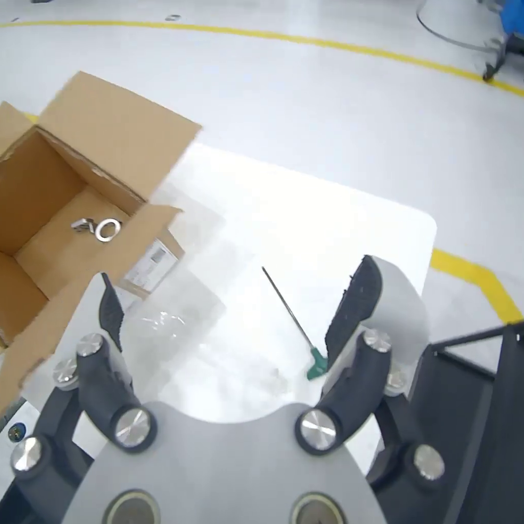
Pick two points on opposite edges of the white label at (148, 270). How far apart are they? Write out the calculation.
Actual size: about 7.3 cm
Edge pixels: (136, 285), (167, 248)
Apparent size = sqrt((167 - 136)^2 + (285 - 248)^2) = 48 px
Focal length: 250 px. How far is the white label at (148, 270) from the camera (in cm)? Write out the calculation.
Distance from the camera = focal length * actual size / apparent size = 250 * 7.3 / 48 = 38.0 cm
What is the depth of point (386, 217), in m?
0.431
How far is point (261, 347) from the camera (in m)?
0.375
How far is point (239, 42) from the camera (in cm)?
188.1
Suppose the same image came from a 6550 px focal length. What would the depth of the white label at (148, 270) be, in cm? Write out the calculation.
Distance from the camera = focal length * actual size / apparent size = 6550 * 7.3 / 48 = 996.1 cm
